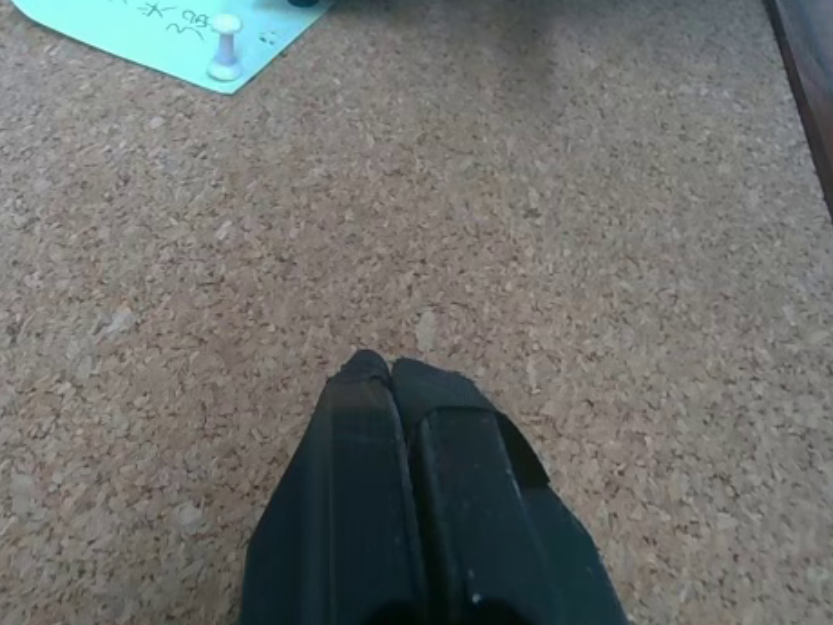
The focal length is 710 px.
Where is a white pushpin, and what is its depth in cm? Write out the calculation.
Pixel: (227, 66)
Opposite edges: (225, 15), (225, 80)
Size in the image = 80 - 15 = 65 px
True size ~ 1.3 cm
Distance from the camera = focal length * true size / size in the image = 710 * 1.3 / 65 = 14.2 cm
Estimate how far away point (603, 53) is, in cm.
16.5
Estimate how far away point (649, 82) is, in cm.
15.7
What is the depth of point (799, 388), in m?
0.11
